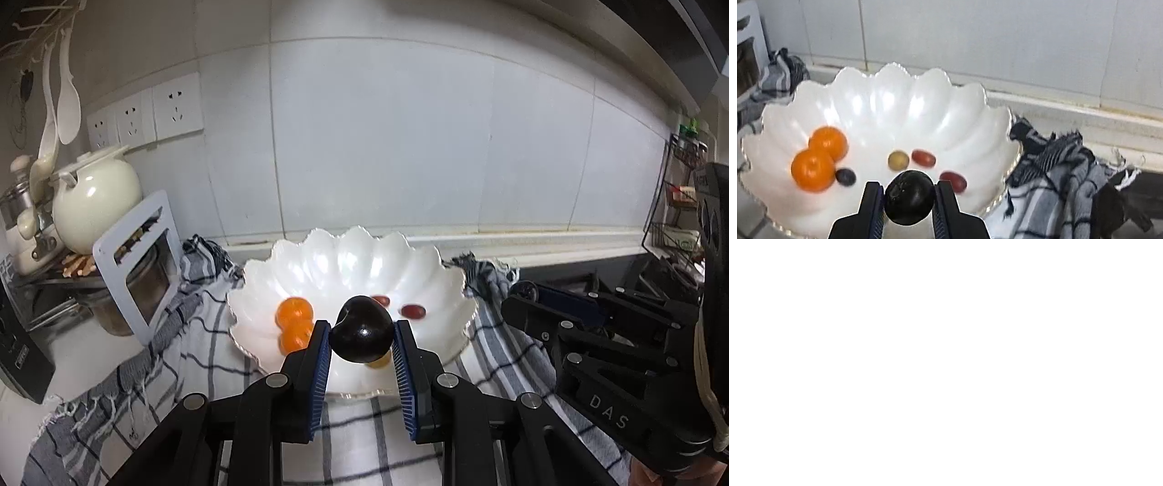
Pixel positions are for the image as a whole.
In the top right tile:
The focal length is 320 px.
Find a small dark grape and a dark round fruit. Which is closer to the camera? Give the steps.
Small dark grape: at (845, 176), depth ≈ 32.8 cm
Dark round fruit: at (910, 196), depth ≈ 11.4 cm
Compare the depths: 11.4 < 32.8
Answer: dark round fruit
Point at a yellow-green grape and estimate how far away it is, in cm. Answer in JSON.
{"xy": [898, 160], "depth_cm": 34.5}
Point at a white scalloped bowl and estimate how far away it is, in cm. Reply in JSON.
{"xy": [882, 101], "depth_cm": 42.5}
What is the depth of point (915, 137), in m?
0.398
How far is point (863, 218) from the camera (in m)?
0.095
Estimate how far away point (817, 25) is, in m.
0.476
